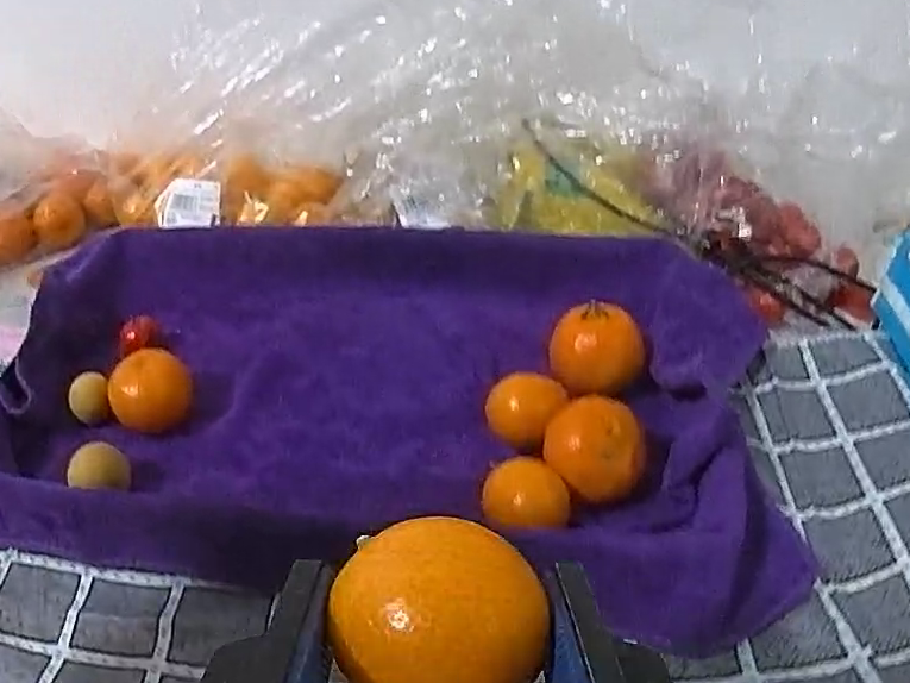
<question>In pixel coordinates, is x of the round orange at (591, 443) minus x of the large orange at (439, 615) positive or negative?</question>
<answer>positive</answer>
<question>Which horizontal direction in the image must a gripper holding the round orange at (591, 443) go to deliver it to the large orange at (439, 615), right or left?</question>
<answer>left</answer>
